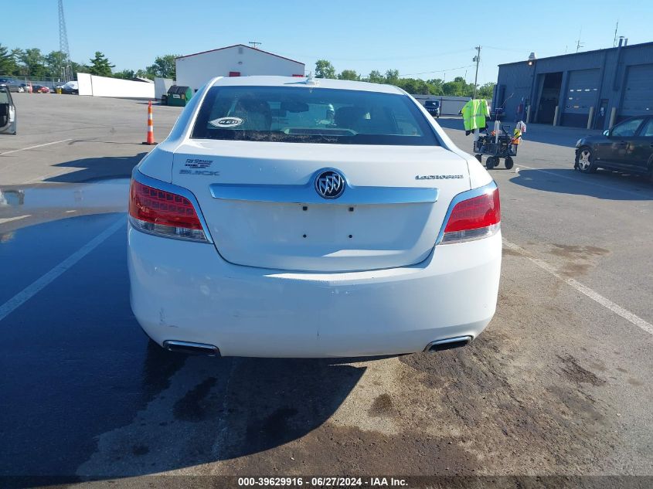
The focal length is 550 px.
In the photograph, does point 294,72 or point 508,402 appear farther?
point 294,72

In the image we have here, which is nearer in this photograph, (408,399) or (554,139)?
(408,399)

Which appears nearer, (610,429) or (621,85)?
(610,429)

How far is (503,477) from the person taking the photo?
260 centimetres

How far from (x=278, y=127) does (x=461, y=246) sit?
1340 millimetres

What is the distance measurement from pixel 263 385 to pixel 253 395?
0.44 feet

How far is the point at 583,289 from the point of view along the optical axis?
5.27m

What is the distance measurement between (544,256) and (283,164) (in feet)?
15.5

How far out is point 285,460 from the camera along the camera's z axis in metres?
2.66

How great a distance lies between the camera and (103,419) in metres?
2.91

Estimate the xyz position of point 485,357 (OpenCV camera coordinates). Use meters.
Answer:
(1.11, 0.79, 3.80)

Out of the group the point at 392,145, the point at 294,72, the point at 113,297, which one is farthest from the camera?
the point at 294,72

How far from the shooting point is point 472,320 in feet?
9.13

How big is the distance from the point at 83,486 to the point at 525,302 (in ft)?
12.5

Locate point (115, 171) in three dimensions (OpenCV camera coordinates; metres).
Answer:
(-4.30, -1.50, 11.12)

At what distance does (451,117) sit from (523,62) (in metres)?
17.8

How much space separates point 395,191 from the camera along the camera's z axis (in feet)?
8.48

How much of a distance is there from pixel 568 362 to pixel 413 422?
1.40m

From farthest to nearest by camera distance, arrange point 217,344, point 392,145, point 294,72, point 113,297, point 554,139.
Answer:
1. point 294,72
2. point 554,139
3. point 113,297
4. point 392,145
5. point 217,344

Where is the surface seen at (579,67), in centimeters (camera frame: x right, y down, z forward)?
(1982, -1384, 4266)

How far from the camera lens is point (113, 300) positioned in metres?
4.48

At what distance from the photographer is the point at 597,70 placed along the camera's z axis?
4075cm

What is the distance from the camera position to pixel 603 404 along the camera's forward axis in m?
3.24
